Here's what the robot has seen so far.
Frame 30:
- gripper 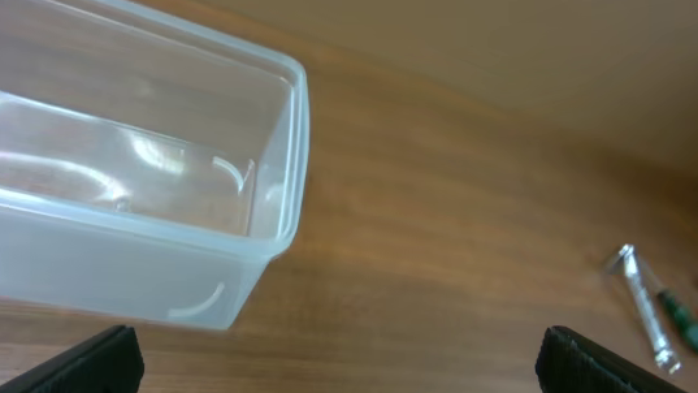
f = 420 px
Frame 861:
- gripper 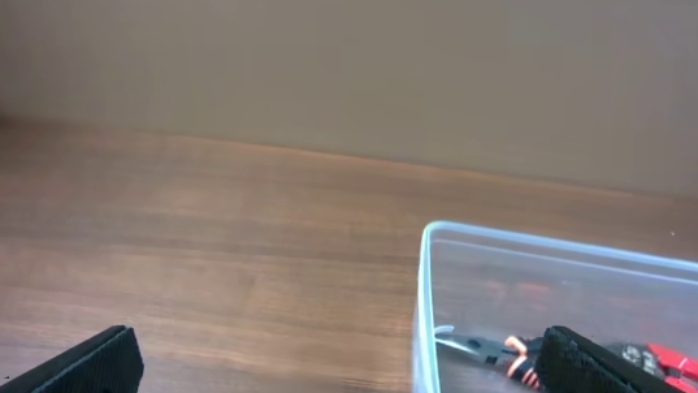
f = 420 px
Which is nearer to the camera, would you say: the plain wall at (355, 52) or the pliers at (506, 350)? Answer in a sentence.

Between the plain wall at (355, 52) and the pliers at (506, 350), the one closer to the camera is the pliers.

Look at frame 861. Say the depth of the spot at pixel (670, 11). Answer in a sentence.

Along the camera's viewing axis, the spot at pixel (670, 11) is 52.7 centimetres out.

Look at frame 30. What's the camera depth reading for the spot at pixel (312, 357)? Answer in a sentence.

The image puts the spot at pixel (312, 357) at a depth of 26.1 centimetres.

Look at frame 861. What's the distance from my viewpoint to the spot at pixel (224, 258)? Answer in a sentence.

The distance between the camera and the spot at pixel (224, 258) comes out to 42.3 centimetres.

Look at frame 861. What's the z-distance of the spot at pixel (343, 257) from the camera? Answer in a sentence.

The scene depth at the spot at pixel (343, 257) is 44.8 centimetres.

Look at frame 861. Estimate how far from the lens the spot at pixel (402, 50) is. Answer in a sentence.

Looking through the camera, the spot at pixel (402, 50) is about 56.9 centimetres away.

